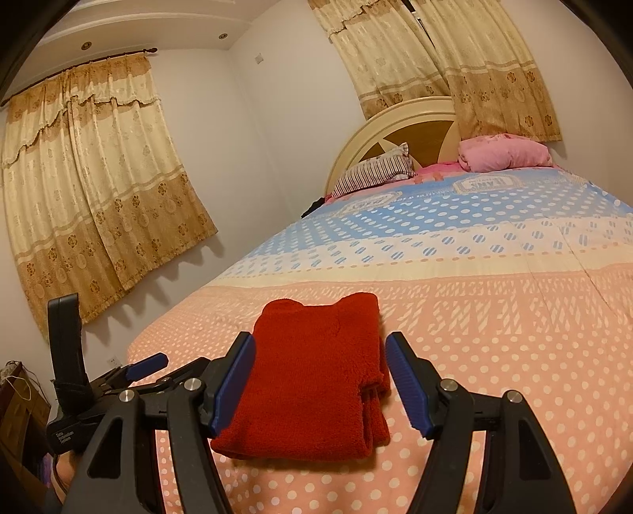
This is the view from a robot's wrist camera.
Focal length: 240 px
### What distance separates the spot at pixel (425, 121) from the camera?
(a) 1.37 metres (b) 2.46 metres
(a) 1.37 metres

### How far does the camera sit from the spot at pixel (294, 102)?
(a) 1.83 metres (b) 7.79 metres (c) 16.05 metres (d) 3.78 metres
(a) 1.83 metres

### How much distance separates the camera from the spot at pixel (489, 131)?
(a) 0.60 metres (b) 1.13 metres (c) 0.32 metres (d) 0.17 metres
(b) 1.13 metres

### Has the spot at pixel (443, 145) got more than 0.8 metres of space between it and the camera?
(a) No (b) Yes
(b) Yes

